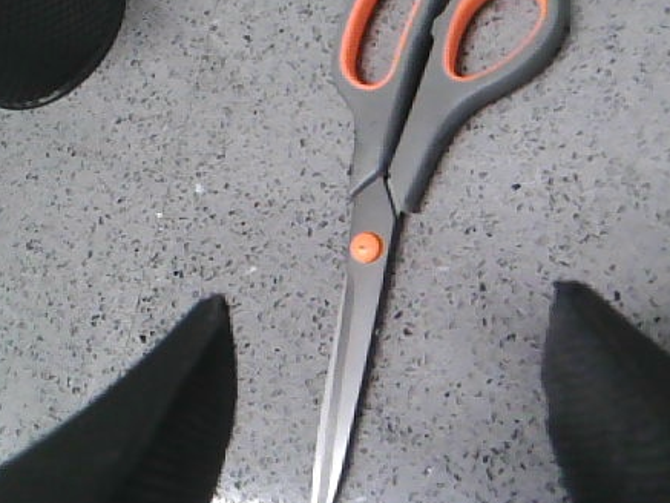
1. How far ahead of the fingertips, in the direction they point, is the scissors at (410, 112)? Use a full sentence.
The scissors at (410, 112) lies ahead of the gripper tips, along the gripper axis, by 14.1 centimeters.
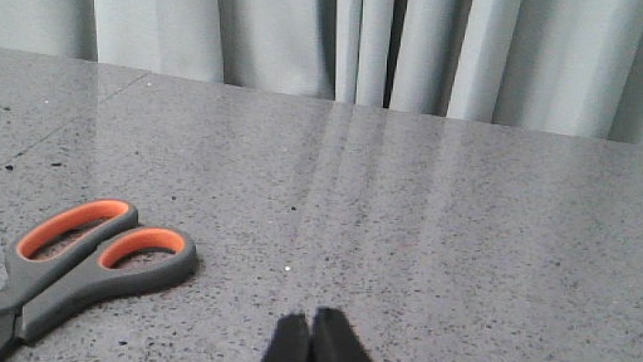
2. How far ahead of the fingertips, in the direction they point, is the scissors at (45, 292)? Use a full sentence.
The scissors at (45, 292) lies ahead of the gripper tips, along the gripper axis, by 12.7 centimeters.
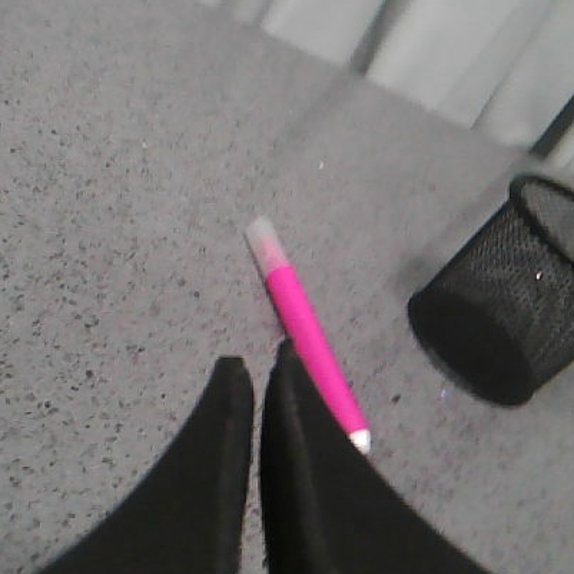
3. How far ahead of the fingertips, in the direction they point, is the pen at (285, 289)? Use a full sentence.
The pen at (285, 289) lies ahead of the gripper tips, along the gripper axis, by 20.3 centimeters.
